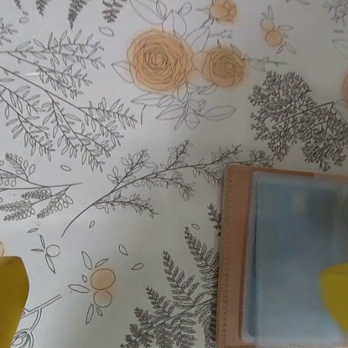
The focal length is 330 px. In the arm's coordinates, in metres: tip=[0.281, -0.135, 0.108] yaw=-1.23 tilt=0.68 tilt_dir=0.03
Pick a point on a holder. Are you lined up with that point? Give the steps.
Holder: pixel (313, 258)
Where the gripper would land if lowered vertically: (147, 241)
Gap right in the image ≈ 0.103 m
Gap up in the image ≈ -0.013 m
Image right, in the arm's axes = (cos(yaw), sin(yaw)) = (cos(-1.23), sin(-1.23)) = (0.334, -0.942)
Image up, in the arm's axes = (-sin(yaw), cos(yaw)) = (0.942, 0.334)
Move = gap right × image right + gap up × image up = 0.103 × (0.334, -0.942) + (-0.013) × (0.942, 0.334) = (0.022, -0.101) m
Target = tip + move = (0.281, -0.135) + (0.022, -0.101) = (0.303, -0.236) m
Length of the move = √(0.022² + (-0.101)²) = 0.103 m
Lined up (within 0.02 m)? 0.103 ≥ 0.02, so no
